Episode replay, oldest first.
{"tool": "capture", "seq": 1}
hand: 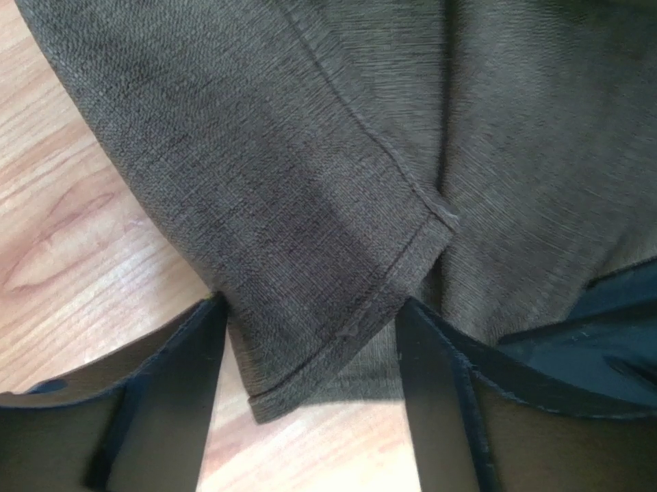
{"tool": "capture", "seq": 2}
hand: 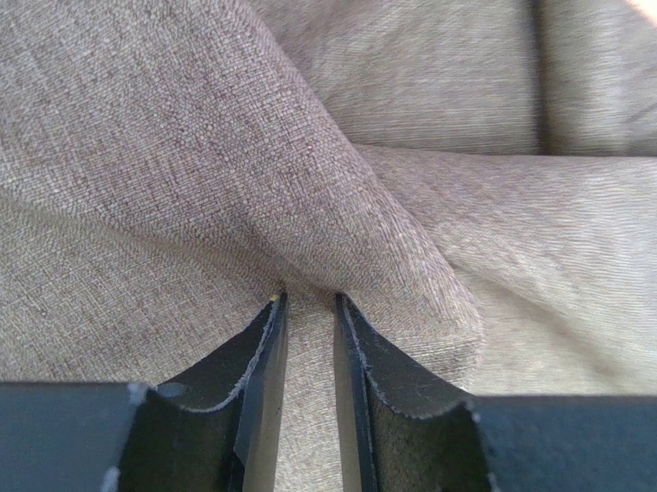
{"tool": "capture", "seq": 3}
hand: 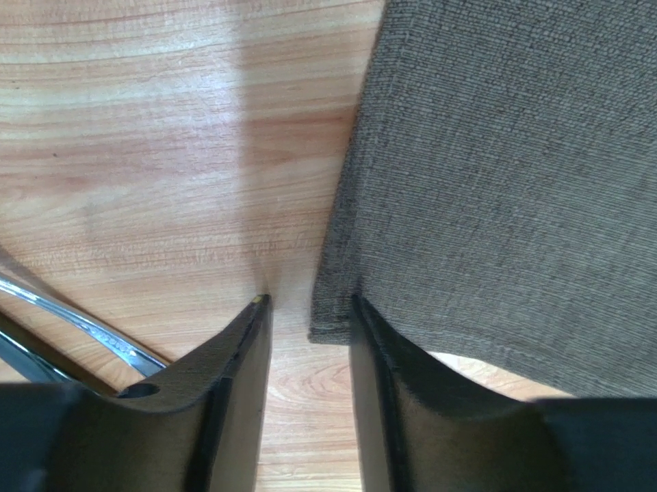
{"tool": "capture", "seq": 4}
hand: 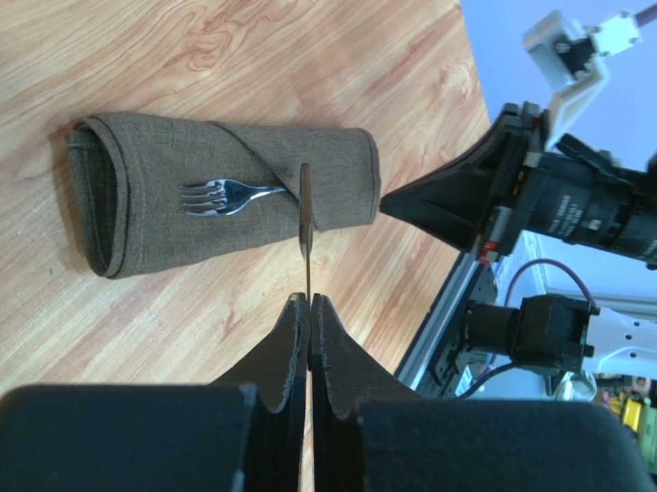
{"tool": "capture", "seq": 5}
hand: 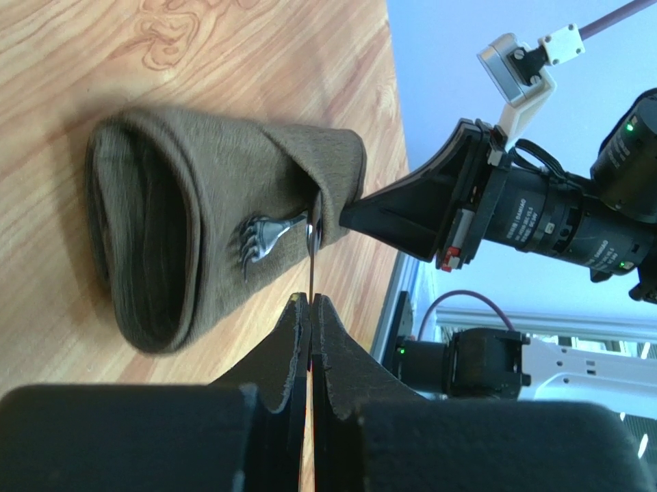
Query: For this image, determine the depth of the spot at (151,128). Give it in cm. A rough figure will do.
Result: I'd say 15 centimetres.
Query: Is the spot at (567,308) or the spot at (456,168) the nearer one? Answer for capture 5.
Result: It's the spot at (456,168).
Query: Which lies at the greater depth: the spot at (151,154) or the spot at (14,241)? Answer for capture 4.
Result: The spot at (151,154).
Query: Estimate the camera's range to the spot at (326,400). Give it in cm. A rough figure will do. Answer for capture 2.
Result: 15 centimetres, roughly.
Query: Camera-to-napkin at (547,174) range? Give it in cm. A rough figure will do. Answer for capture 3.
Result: It's 13 centimetres away.
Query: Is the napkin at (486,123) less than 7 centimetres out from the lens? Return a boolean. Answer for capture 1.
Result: False
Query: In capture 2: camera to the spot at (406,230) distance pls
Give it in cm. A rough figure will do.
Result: 14 centimetres.
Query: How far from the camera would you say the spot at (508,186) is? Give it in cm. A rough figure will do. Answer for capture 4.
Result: That's 30 centimetres.
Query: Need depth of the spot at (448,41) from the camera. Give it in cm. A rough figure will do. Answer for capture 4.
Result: Looks like 56 centimetres.
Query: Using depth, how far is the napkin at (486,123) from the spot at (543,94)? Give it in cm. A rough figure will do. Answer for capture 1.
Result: Straight line: 2 centimetres.
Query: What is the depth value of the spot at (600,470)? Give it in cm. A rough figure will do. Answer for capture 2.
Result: 3 centimetres, roughly.
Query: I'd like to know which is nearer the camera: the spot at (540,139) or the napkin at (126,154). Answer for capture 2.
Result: The napkin at (126,154), by the look of it.
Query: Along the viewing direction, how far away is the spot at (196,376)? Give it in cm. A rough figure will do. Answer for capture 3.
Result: Maybe 8 centimetres.
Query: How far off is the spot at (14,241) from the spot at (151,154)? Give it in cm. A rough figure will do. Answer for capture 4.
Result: About 8 centimetres.
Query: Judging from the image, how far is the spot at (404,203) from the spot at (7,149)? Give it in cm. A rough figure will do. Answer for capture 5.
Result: They're about 26 centimetres apart.
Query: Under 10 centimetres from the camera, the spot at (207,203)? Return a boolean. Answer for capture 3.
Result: False
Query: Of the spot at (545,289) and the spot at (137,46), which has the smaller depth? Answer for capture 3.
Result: The nearer one is the spot at (137,46).
